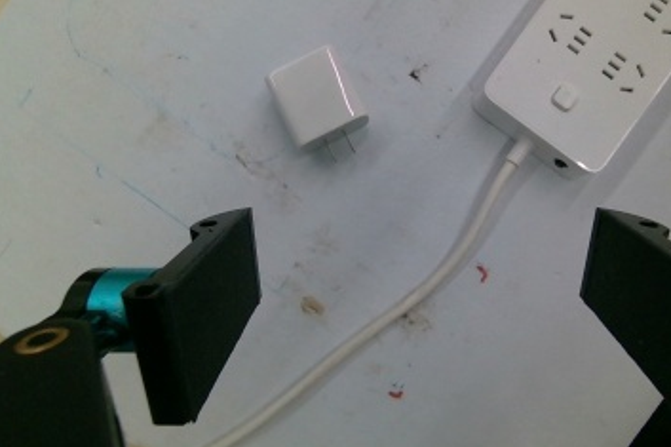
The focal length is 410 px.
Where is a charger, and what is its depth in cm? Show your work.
Pixel: (324, 111)
Endpoints: (285, 124), (353, 90)
Apparent size = √((353 − 285)² + (124 − 90)²) = 76 px
Physical size ≈ 4.4 cm
Distance from the camera = focal length × physical size / apparent size = 410 × 4.4 / 76 = 23.7 cm
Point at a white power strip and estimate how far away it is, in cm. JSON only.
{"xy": [597, 61], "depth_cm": 23.9}
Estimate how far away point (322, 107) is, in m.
0.240
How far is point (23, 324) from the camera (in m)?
0.266
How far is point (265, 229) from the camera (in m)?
0.268
